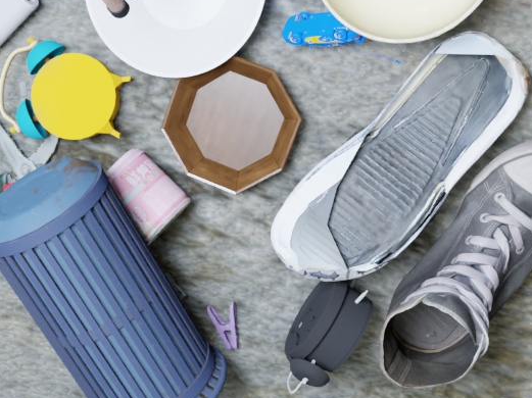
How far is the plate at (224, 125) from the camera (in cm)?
88.9
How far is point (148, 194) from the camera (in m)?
0.88
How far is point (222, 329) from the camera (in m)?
0.94
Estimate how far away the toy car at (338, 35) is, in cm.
84.6
